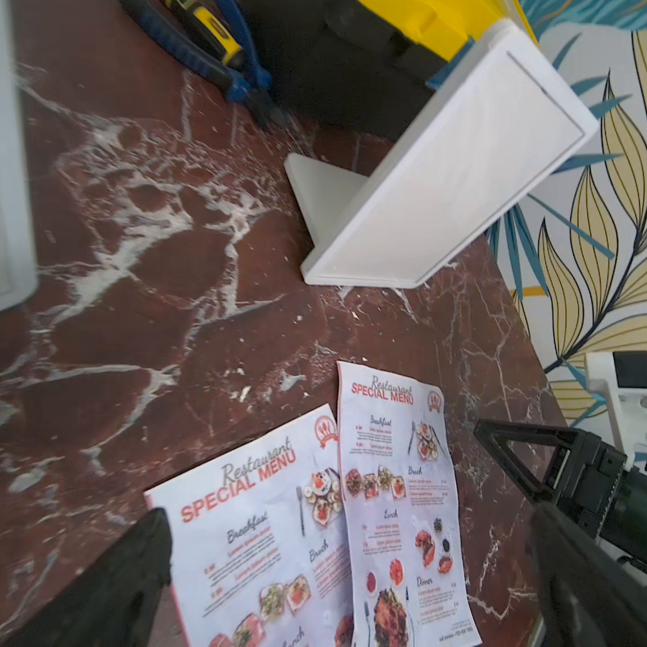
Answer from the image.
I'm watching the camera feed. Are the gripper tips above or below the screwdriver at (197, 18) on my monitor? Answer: below
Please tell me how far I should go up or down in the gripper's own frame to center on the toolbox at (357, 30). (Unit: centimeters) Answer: 13.5 up
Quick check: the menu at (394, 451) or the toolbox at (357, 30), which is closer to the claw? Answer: menu
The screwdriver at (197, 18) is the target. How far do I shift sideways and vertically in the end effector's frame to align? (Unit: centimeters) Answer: 13.1 to the left, 14.6 up
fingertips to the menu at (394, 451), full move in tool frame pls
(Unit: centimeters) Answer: 4.0 to the right, 17.7 down, 18.8 forward
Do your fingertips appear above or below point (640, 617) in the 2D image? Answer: above
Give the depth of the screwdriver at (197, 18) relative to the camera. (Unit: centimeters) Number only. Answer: 32.9
